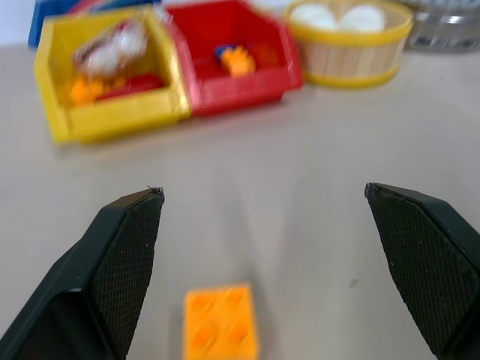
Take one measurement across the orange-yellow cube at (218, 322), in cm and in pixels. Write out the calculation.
Physical size ≈ 3.3 cm
Endpoints: (183, 322), (256, 322)
Size in pixels = 256 - 183 = 73 px
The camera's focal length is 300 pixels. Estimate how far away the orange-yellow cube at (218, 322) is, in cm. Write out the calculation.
Distance = focal length * physical size / size in pixels = 300 * 3.3 / 73 = 13.6 cm
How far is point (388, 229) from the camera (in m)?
0.089
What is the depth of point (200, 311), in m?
0.137
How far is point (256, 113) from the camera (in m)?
0.317
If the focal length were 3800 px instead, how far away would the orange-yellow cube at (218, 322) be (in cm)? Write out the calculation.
Distance = focal length * physical size / size in pixels = 3800 * 3.3 / 73 = 171.8 cm
